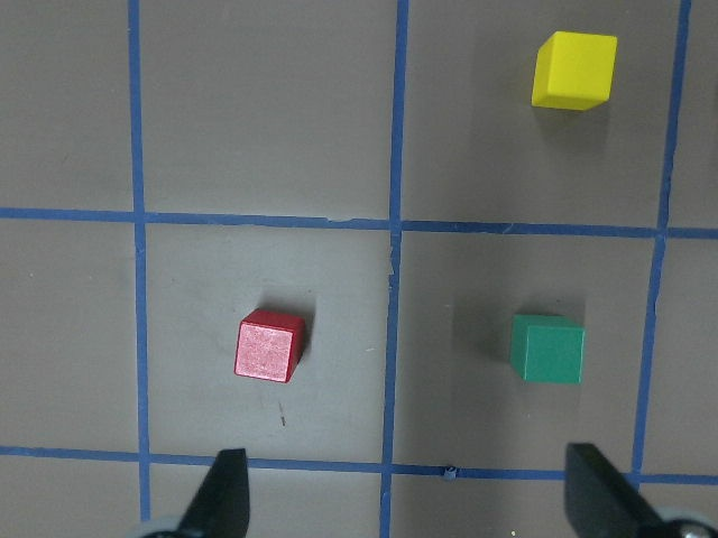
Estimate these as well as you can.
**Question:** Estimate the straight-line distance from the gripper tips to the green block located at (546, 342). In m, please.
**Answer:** 0.313

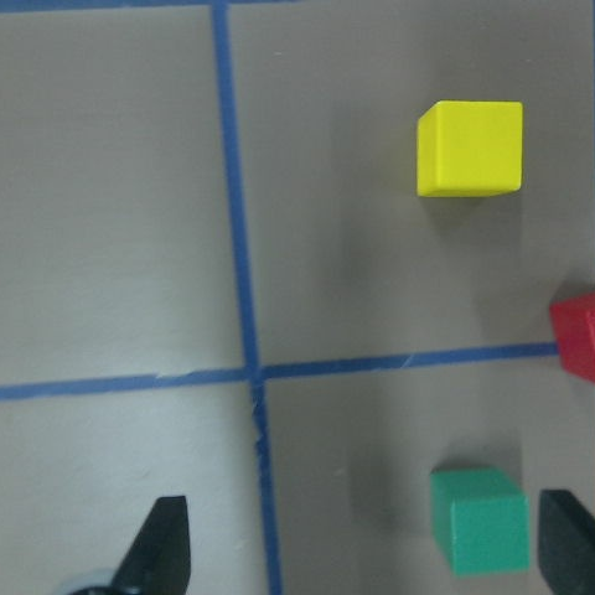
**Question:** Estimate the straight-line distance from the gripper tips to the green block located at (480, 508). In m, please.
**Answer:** 0.220

